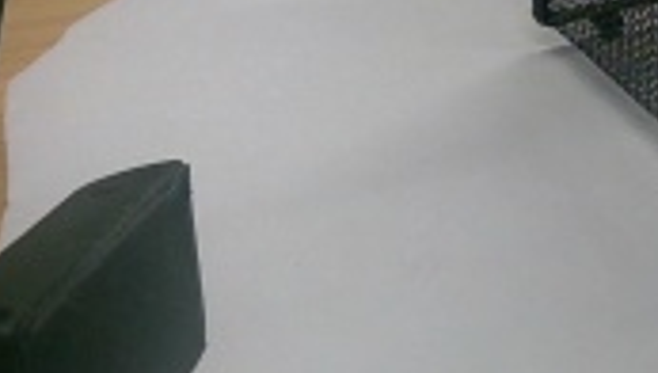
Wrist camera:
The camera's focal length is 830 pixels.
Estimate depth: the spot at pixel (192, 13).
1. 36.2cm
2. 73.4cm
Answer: 1. 36.2cm
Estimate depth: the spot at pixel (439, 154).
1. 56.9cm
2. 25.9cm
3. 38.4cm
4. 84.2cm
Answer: 2. 25.9cm
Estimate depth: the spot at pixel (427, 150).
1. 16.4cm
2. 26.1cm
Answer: 2. 26.1cm
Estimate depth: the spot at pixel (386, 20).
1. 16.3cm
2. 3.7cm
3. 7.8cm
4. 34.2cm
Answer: 4. 34.2cm
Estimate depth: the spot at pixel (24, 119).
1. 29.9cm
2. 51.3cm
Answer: 1. 29.9cm
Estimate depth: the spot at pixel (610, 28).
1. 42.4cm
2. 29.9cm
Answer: 2. 29.9cm
